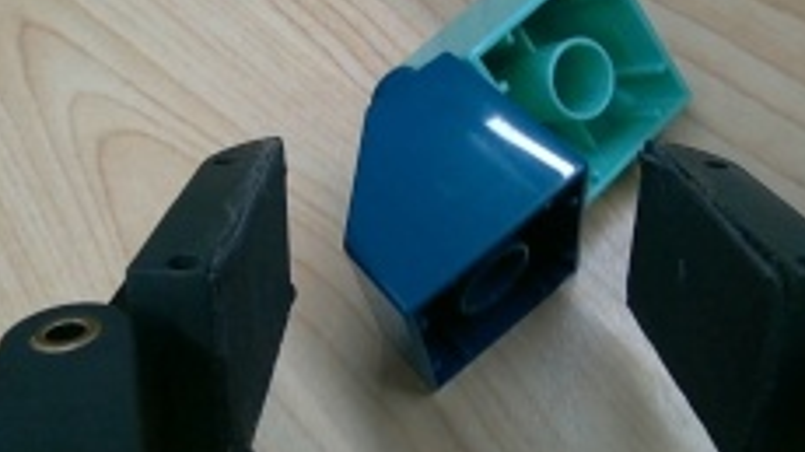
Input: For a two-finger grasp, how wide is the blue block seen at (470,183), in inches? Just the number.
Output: 1.2
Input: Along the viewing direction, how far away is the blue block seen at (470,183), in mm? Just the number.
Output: 100
